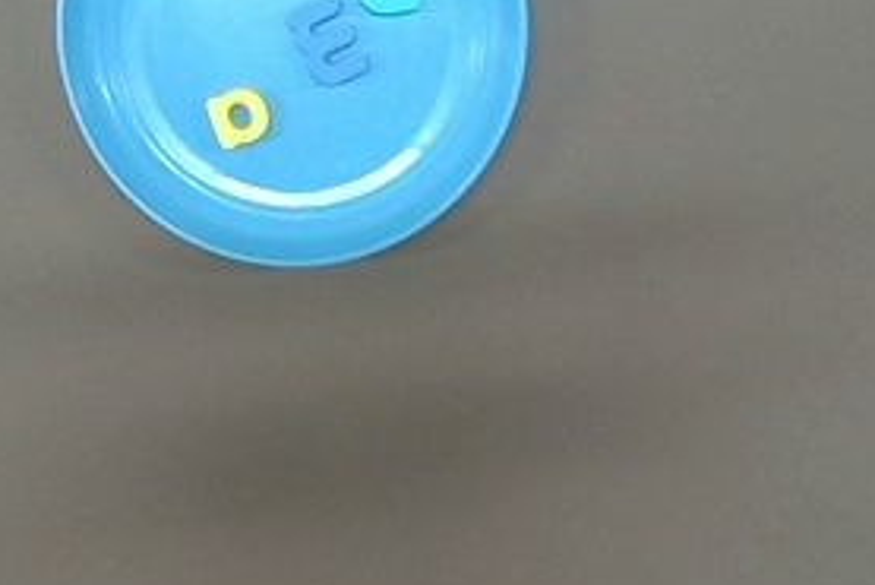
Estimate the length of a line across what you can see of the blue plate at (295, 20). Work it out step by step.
Actual size ≈ 19.6 cm
Opposite edges: (58, 26), (525, 26)
Apparent size = 525 − 58 = 467 px
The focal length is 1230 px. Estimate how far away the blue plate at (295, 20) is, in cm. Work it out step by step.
Distance = focal length × actual size / apparent size = 1230 × 19.6 / 467 = 51.6 cm
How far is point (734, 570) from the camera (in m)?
0.59
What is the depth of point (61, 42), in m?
0.51
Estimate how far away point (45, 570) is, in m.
0.60
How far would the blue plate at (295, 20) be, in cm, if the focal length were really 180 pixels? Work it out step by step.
Distance = focal length × actual size / apparent size = 180 × 19.6 / 467 = 7.6 cm
